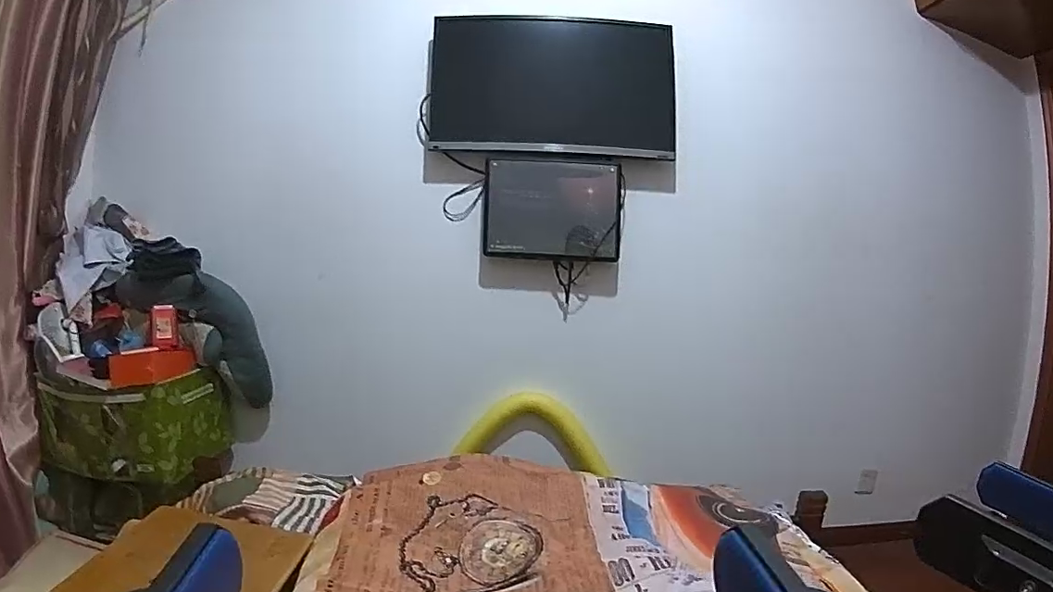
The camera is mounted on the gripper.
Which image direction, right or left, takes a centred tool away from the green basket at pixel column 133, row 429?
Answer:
right
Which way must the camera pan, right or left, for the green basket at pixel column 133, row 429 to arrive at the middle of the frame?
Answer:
left
